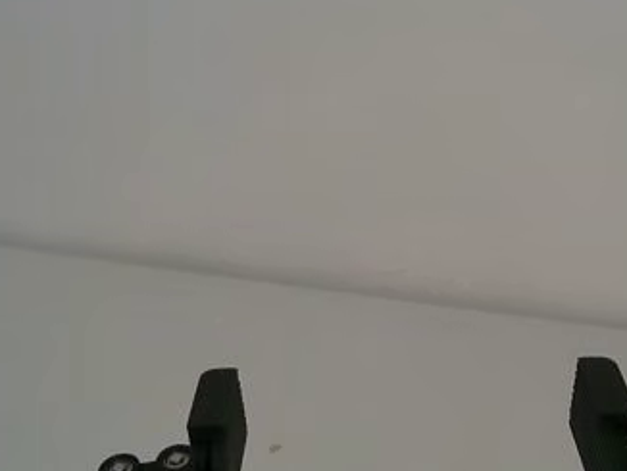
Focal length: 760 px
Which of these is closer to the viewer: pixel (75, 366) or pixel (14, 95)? Pixel (75, 366), it seems.
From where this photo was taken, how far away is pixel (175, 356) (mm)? Roughly 412 mm.
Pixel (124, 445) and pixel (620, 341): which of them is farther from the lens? Probably pixel (620, 341).
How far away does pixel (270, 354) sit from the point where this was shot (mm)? It's roughly 413 mm from the lens.
